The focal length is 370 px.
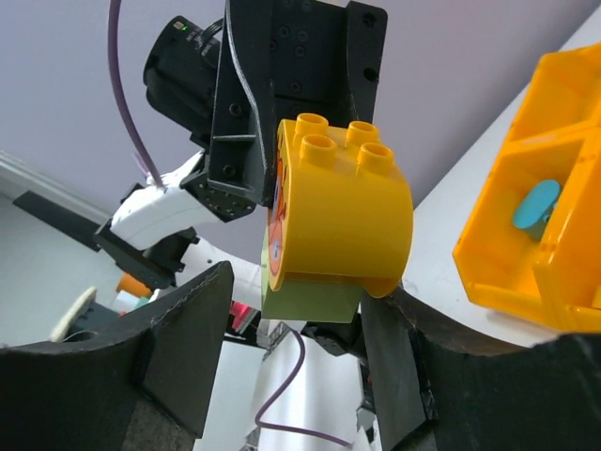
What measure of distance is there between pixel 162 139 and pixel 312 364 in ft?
1.859

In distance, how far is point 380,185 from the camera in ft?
0.300

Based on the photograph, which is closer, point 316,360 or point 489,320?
point 489,320

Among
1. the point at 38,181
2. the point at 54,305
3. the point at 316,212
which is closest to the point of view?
the point at 316,212

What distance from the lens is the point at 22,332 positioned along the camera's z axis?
8.674 ft

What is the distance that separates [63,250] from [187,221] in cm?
321.5

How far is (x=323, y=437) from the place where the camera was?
56.8 centimetres

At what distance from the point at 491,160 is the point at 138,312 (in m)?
0.606

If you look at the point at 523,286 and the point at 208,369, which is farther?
the point at 523,286

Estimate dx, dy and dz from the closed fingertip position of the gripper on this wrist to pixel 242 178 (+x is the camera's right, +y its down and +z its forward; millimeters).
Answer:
(-26, -40, 29)

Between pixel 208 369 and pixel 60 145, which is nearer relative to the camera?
pixel 208 369

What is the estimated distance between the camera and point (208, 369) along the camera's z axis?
0.389 feet

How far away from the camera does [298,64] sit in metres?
0.190

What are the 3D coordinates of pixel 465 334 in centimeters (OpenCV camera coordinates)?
(3.4, 2.4, 7.9)

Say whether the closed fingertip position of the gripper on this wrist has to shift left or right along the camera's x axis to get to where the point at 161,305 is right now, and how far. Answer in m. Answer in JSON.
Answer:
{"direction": "left", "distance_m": 0.034}

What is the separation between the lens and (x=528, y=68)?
62.1 centimetres

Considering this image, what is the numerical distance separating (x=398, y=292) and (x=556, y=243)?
0.866 feet

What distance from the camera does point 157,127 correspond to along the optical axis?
0.715 meters

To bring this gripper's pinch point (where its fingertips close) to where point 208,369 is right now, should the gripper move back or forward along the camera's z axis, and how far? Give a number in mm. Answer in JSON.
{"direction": "back", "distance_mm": 32}

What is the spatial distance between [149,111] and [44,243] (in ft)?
9.754

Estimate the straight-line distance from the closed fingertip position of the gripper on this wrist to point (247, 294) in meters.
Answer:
0.381

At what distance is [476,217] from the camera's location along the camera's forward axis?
41.9 cm

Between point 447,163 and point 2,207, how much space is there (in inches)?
143.31

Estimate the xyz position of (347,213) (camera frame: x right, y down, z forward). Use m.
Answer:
(0.009, -0.002, 0.087)

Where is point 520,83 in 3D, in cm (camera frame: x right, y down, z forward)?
(37.0, -24.4, 63.4)

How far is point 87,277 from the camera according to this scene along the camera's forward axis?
2.940 m

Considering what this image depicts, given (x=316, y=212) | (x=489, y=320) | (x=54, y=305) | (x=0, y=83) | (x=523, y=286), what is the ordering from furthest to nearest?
(x=54, y=305) > (x=0, y=83) > (x=489, y=320) > (x=523, y=286) > (x=316, y=212)
